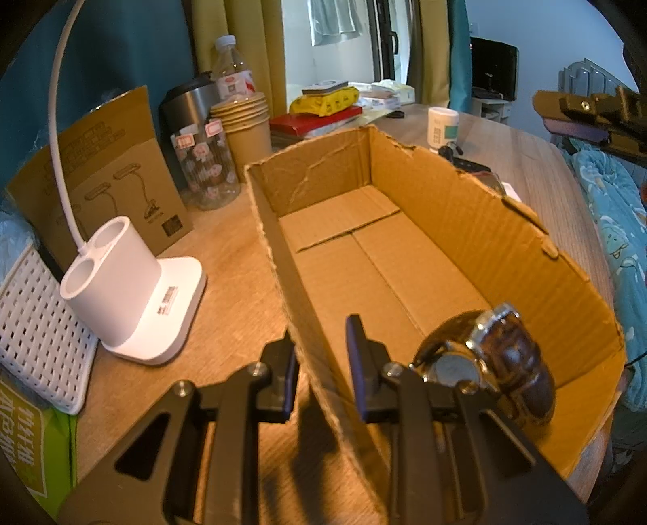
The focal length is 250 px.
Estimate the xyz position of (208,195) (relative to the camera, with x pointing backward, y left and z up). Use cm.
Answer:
(-26.6, 13.5, 7.8)

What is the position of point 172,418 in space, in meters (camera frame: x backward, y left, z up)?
(-0.052, 0.043, -0.046)

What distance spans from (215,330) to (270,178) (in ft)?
0.446

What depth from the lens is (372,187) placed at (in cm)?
24.4

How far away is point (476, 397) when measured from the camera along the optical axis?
5.9 centimetres

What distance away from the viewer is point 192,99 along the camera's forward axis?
0.244m

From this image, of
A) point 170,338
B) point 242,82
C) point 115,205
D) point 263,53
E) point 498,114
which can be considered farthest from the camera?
point 498,114

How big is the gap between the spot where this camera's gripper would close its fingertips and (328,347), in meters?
0.017

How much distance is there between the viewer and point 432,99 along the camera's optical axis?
36.10 inches

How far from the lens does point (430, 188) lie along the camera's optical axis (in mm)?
167

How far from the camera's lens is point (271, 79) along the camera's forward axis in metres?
0.382

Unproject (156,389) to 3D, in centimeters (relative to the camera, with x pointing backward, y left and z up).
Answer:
(-12.7, 11.5, -9.0)

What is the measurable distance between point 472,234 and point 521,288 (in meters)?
0.050

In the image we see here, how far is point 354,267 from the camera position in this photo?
18.4 centimetres

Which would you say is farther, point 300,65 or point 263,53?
point 300,65

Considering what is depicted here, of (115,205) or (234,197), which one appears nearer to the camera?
(115,205)

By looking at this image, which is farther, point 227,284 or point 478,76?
point 478,76

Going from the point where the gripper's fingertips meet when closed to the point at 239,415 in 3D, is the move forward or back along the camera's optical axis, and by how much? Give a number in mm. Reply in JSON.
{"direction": "back", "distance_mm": 73}

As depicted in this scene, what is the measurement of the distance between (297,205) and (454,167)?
0.485 feet

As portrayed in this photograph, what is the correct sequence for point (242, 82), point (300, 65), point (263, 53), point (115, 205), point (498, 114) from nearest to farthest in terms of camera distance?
1. point (115, 205)
2. point (242, 82)
3. point (263, 53)
4. point (498, 114)
5. point (300, 65)

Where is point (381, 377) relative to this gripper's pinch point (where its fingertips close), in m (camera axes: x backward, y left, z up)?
(0.054, -0.021, -0.006)

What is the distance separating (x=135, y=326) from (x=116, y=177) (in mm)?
139

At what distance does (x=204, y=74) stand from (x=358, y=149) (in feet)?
0.857

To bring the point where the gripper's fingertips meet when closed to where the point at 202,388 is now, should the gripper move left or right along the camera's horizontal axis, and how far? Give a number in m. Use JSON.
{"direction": "left", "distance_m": 0.042}

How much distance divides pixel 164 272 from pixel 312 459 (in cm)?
19.1

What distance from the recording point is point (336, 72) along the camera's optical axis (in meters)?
1.964

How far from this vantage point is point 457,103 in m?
0.835
